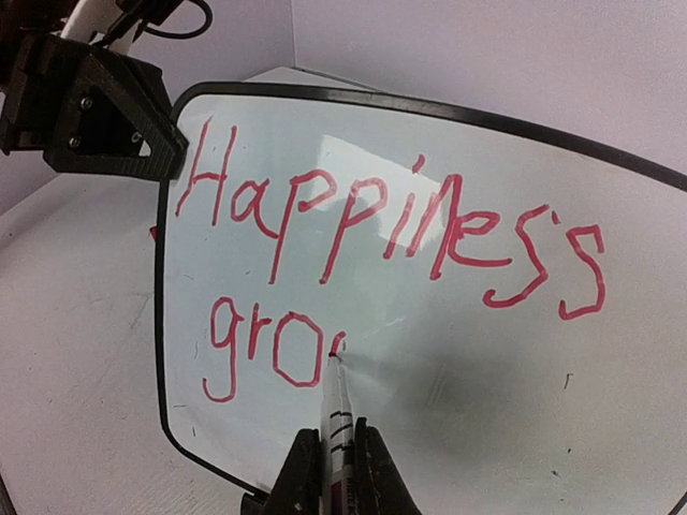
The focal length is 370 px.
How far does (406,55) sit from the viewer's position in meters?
0.571

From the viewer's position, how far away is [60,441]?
8.21 inches

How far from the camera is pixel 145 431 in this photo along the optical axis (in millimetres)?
223

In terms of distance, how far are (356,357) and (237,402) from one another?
0.232 ft

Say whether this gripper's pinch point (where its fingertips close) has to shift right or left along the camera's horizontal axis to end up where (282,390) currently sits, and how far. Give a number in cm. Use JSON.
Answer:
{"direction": "left", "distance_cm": 2.6}

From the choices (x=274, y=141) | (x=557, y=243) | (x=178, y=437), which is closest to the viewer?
(x=557, y=243)

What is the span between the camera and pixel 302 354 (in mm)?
150

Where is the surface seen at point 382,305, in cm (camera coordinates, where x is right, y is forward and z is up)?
(1.7, 13.4, -1.7)

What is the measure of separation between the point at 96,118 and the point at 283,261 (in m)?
0.125

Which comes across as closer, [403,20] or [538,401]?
[538,401]

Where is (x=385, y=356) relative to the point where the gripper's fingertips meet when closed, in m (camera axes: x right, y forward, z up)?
(0.017, 0.043, 0.014)

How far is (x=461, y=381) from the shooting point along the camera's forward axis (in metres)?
0.128

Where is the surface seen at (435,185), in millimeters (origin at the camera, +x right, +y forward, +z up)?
(33, 120, 25)

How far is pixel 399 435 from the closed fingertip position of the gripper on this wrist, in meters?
0.058

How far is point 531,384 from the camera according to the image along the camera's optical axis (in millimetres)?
119

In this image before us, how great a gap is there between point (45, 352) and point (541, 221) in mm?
382

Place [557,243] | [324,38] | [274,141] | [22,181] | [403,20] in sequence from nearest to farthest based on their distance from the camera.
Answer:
[557,243]
[274,141]
[22,181]
[403,20]
[324,38]

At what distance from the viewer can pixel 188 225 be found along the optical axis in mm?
158

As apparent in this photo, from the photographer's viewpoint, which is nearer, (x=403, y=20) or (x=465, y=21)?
(x=465, y=21)

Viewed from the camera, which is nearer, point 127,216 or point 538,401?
point 538,401

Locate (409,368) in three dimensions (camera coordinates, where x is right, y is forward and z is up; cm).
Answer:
(2.8, 13.5, -4.2)

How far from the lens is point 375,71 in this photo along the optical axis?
63.5cm

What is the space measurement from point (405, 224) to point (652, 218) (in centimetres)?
9.0

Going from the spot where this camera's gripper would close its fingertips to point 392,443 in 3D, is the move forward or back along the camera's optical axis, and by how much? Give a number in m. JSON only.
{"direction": "forward", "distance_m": 0.049}

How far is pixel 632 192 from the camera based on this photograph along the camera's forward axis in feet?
0.314

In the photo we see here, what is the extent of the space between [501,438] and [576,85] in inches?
19.72

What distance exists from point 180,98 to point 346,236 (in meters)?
0.099
